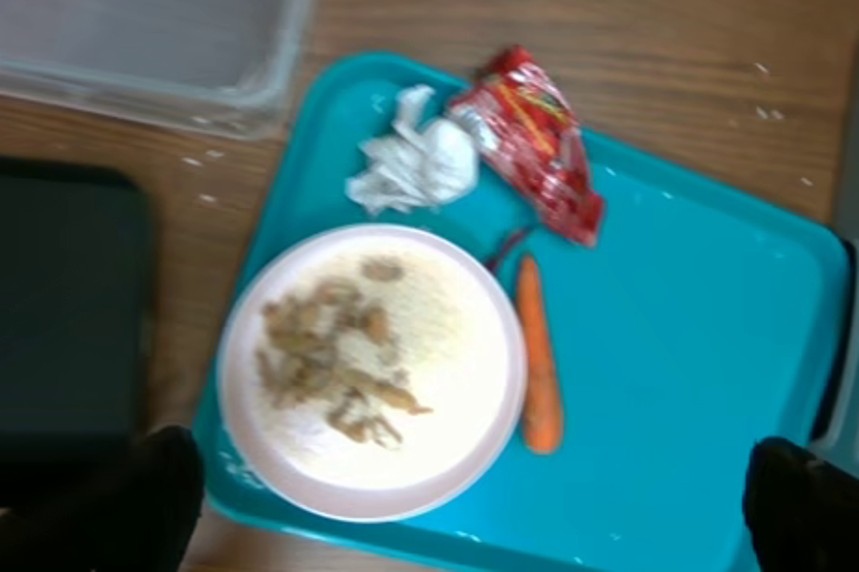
- How far must the fingertips go to be at the teal tray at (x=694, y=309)?
- Distance is 14.8in.
